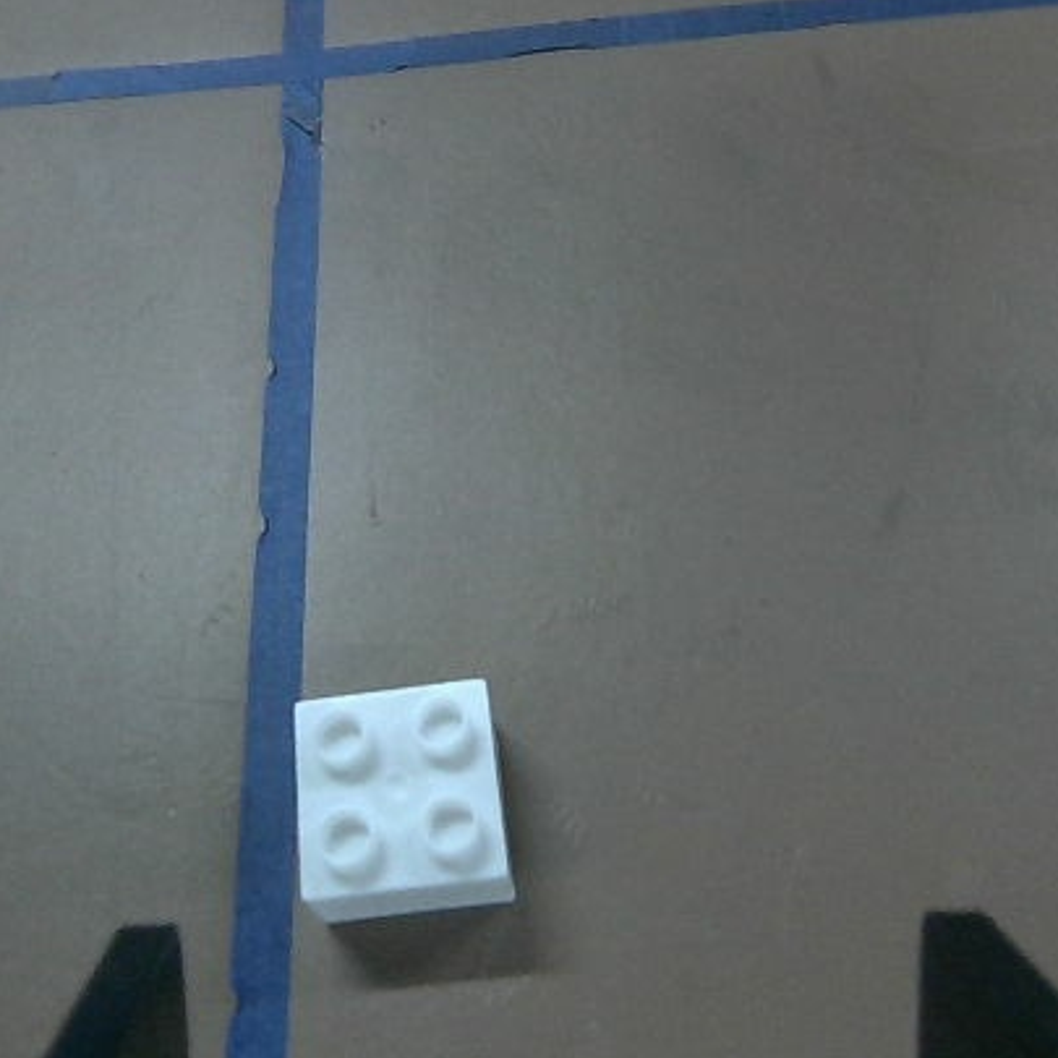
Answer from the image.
Do you know how wide the block @ [400, 803] is, in centimeters?
about 3.2 centimetres

